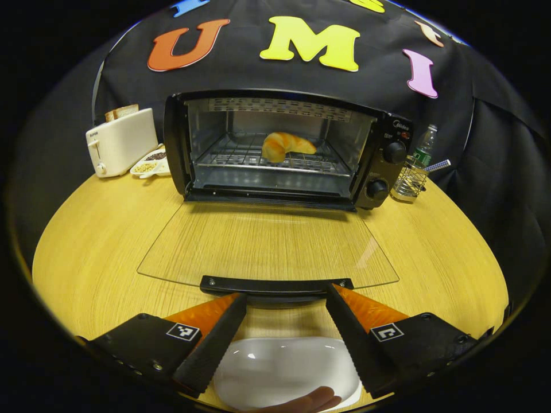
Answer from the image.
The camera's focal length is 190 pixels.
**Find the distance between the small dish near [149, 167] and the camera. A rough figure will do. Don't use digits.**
thirty-five centimetres

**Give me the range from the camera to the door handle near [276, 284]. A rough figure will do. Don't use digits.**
fifteen centimetres

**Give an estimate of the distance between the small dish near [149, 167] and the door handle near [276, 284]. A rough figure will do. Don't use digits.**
forty centimetres

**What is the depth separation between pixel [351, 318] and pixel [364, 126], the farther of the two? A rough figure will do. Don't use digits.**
twelve centimetres

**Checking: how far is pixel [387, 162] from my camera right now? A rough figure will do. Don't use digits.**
twenty-one centimetres

